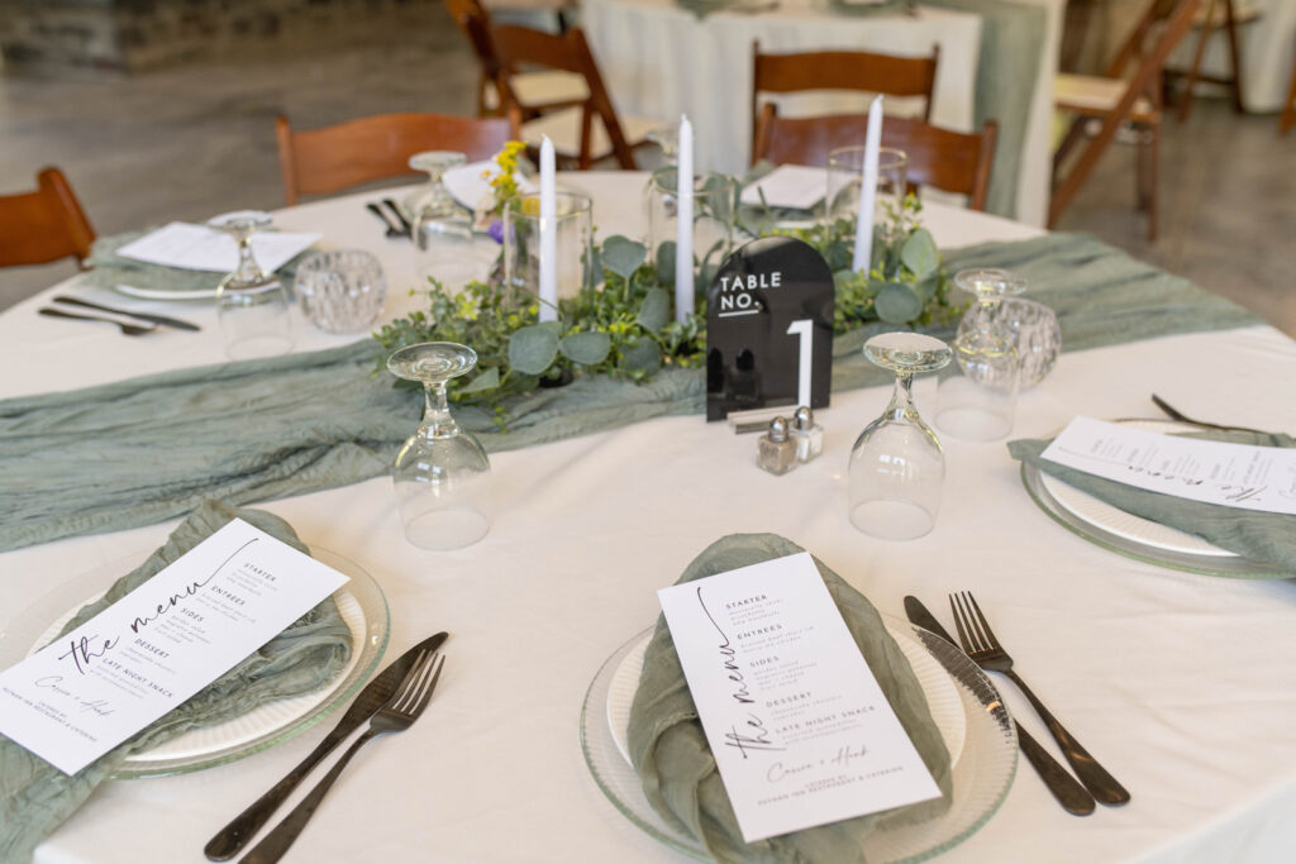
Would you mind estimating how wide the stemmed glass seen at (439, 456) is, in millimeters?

Around 67 mm, I'd say.

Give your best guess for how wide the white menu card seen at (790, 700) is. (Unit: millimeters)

Close to 113 mm.

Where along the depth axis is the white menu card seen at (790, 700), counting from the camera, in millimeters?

The depth is 1036 mm.

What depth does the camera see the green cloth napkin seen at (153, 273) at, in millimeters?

Approximately 1707 mm.

